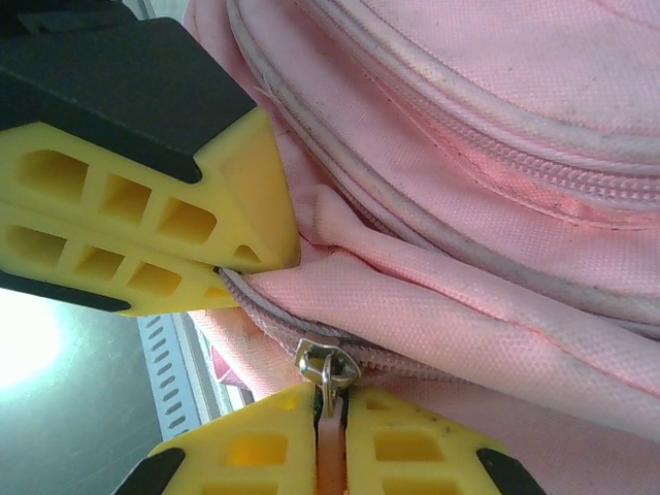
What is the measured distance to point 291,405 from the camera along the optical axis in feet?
0.260

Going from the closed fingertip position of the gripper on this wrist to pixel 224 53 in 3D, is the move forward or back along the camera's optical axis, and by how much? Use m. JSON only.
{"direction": "forward", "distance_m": 0.041}

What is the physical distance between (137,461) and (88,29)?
33.9cm

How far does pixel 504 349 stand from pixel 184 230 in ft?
0.215

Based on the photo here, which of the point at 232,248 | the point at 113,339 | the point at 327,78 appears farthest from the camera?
the point at 113,339

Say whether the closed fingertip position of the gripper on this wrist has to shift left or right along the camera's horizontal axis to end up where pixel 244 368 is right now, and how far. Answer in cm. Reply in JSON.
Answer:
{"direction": "left", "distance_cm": 2.3}

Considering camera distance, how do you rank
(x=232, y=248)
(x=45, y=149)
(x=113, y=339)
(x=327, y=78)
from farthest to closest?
(x=113, y=339), (x=327, y=78), (x=232, y=248), (x=45, y=149)

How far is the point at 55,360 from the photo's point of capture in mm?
398

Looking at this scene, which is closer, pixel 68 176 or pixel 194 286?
pixel 68 176

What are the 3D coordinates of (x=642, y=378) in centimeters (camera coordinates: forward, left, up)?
(6.6, -5.1, -2.1)

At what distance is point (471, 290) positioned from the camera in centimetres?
7.4

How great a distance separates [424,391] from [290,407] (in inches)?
1.37

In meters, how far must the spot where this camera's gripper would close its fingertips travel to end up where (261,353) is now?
0.024

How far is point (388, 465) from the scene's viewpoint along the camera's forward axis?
0.059 meters

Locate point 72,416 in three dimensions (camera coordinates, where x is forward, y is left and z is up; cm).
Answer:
(36.6, 23.5, -15.0)

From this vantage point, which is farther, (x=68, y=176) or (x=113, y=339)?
(x=113, y=339)

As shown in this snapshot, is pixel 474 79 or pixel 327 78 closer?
pixel 474 79

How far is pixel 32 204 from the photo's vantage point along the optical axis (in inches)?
2.86

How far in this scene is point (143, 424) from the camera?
32.6 centimetres

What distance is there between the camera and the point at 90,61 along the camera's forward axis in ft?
0.220

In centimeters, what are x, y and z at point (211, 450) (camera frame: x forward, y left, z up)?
(6.4, 1.9, -3.1)

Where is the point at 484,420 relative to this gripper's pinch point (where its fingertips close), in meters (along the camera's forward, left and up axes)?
(0.001, -0.035, -0.004)

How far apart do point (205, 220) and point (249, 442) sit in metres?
0.045

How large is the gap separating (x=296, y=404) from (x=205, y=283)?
3.5cm

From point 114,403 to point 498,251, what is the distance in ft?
1.204

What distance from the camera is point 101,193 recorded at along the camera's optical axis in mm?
73

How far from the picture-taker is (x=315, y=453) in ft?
0.214
